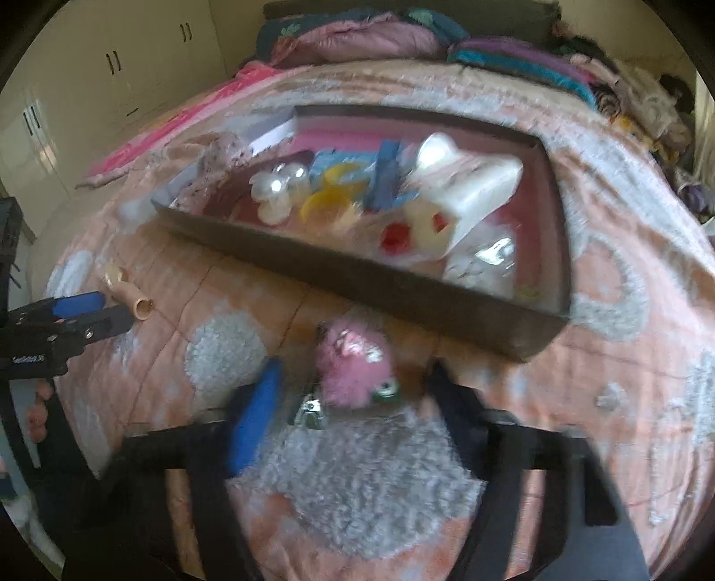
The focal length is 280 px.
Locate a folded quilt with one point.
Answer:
(358,40)

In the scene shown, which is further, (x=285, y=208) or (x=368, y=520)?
(x=285, y=208)

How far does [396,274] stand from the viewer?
106 mm

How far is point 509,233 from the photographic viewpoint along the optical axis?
143mm

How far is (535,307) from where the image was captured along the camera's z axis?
8.5cm

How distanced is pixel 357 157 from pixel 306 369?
19.5 centimetres

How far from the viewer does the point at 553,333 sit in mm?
90

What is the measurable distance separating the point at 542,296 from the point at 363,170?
5.98 inches

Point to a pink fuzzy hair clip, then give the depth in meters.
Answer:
[353,366], 0.101 meters

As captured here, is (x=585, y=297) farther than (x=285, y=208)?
No

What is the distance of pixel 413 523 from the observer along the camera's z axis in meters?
0.084

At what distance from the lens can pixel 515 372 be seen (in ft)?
0.373

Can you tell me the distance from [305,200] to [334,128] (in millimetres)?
177

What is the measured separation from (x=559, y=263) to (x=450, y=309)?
67mm

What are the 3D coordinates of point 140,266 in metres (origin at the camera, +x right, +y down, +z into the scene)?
(-0.194, -0.024, 0.191)

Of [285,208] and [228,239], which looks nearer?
[228,239]

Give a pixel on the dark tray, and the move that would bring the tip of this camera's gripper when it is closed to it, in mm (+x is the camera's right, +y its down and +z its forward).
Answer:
(358, 276), offset (0, -44, -9)

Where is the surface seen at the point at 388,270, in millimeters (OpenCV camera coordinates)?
(13, -9, 106)

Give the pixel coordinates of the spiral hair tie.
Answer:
(130,295)

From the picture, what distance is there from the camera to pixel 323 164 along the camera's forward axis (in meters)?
0.234

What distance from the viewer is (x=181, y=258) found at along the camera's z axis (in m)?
0.185
